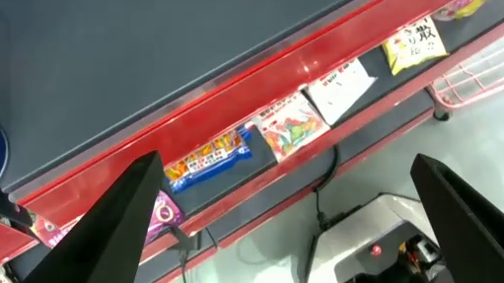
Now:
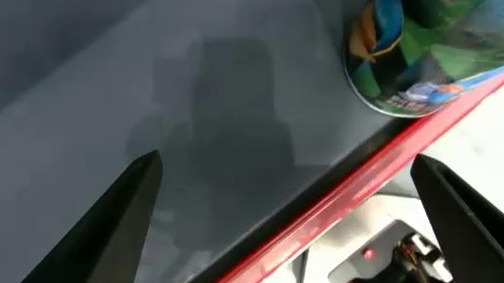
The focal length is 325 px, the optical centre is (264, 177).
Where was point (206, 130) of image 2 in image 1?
out of view
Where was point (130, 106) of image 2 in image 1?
out of view
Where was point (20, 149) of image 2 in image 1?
out of view
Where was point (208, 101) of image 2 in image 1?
out of view
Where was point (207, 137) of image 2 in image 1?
out of view
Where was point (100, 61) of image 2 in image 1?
out of view
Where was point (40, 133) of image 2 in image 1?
out of view
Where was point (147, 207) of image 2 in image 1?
on the gripper
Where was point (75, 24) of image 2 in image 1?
out of view
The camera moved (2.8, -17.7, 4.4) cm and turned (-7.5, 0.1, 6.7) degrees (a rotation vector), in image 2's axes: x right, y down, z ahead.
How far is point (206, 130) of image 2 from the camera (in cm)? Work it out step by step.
Match in image 1: out of view, so can't triangulate
Depth ~ 17.5 cm
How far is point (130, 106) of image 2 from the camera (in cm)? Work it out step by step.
Match in image 1: out of view, so can't triangulate
Depth ~ 17.7 cm
